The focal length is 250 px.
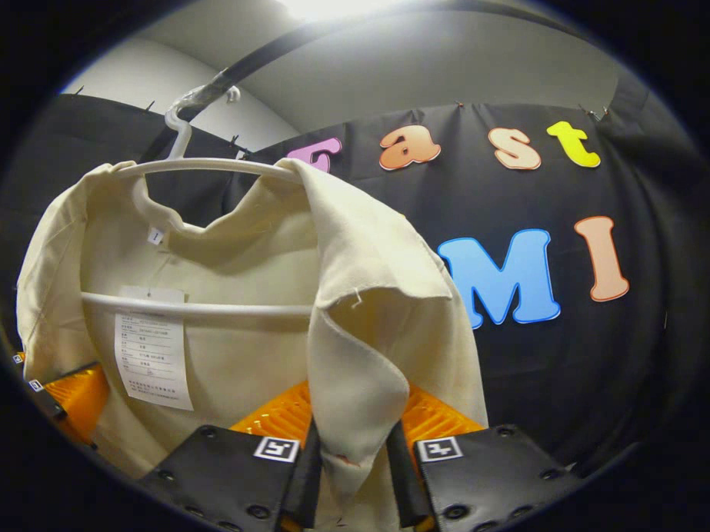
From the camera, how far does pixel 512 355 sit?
512 mm

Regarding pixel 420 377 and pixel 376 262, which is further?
pixel 420 377

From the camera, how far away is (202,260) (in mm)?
130

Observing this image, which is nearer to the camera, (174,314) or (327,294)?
(327,294)

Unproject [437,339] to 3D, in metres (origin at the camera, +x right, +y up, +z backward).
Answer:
(0.044, -0.044, -0.120)

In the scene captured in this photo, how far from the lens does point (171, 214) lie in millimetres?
116

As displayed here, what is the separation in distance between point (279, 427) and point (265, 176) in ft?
0.474

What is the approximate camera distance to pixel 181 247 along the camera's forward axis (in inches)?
4.89

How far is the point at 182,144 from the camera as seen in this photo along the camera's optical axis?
11.3cm

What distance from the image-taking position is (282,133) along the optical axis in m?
2.439

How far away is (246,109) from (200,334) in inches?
111.93

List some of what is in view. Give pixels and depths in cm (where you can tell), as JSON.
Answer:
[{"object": "hanger", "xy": [201, 164]}, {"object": "shirt", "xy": [231, 356], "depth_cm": 11.8}]

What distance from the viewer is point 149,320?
100 millimetres

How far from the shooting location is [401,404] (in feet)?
0.263

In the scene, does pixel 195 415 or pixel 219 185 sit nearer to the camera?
pixel 195 415

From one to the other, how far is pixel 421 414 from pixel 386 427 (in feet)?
0.062

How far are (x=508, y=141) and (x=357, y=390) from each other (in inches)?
37.97

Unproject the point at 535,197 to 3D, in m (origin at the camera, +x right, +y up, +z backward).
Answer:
(0.547, 0.241, -0.577)
